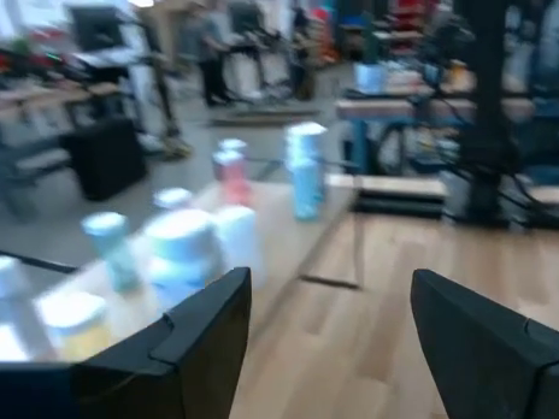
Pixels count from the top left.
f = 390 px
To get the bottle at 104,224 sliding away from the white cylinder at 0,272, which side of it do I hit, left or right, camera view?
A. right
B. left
B

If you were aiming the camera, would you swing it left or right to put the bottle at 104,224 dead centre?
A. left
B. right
A

